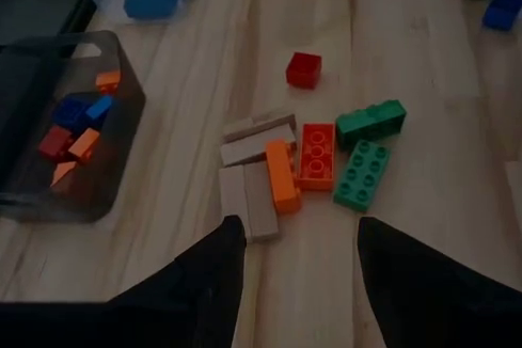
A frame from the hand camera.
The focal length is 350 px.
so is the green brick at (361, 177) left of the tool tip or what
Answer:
no
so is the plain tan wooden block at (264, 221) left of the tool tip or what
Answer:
yes
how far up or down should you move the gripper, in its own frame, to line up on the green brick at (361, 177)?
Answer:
down 0.052 m
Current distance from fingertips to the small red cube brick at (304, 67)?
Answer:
0.304 m
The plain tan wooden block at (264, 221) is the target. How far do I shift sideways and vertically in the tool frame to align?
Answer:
left 0.020 m, down 0.088 m
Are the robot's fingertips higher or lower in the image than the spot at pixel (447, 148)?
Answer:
lower
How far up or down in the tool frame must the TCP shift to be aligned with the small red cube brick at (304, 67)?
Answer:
up 0.038 m
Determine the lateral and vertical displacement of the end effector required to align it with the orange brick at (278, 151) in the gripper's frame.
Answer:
left 0.008 m, down 0.033 m
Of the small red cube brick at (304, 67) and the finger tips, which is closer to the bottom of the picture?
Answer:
the finger tips
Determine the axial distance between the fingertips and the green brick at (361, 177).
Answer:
0.195 m
